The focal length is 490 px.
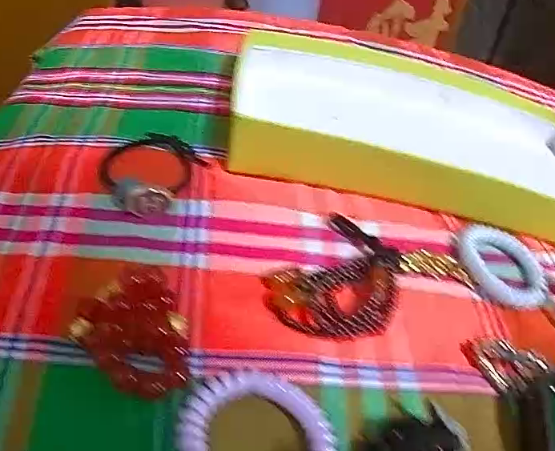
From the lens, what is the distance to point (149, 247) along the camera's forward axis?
208mm

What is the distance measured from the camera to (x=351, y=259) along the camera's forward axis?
0.725ft

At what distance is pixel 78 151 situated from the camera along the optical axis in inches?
10.01

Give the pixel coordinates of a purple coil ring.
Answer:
(257,443)

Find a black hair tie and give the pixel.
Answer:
(145, 171)

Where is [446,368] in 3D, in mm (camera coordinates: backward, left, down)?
(-188, -71, 56)

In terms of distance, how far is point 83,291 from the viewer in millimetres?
184

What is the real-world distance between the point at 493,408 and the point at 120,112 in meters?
0.26

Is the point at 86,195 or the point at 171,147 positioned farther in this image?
the point at 171,147

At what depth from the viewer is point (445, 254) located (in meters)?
0.24

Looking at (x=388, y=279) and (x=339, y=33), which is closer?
(x=388, y=279)

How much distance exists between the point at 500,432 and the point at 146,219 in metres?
0.18

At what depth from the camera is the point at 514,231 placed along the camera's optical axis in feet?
0.91

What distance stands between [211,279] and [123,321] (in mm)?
49

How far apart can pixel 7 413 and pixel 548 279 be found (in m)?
0.27

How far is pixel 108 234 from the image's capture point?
0.21 metres

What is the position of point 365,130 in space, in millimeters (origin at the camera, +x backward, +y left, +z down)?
(-322, -59, -65)

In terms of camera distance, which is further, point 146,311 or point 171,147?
point 171,147

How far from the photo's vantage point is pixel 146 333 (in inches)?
6.34
